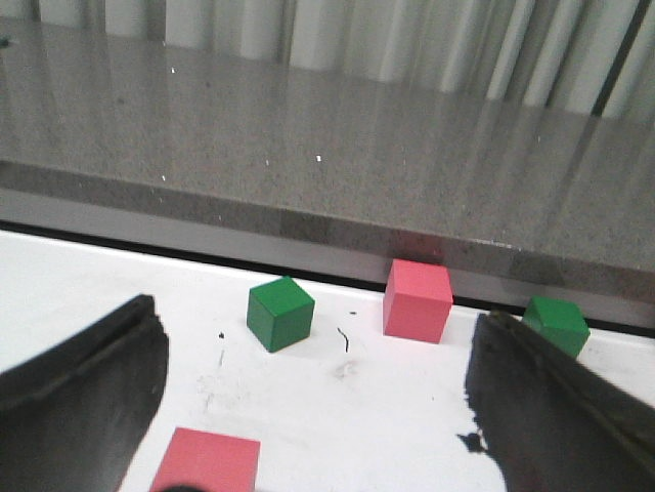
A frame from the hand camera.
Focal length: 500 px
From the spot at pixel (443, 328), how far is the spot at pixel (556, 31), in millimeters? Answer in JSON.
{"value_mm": 756}
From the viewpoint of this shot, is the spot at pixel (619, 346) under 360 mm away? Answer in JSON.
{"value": false}
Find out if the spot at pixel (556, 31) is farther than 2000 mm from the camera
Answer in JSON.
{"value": false}
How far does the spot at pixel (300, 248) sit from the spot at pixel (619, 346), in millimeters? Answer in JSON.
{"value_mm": 378}
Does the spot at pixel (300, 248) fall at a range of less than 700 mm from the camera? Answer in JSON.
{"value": true}
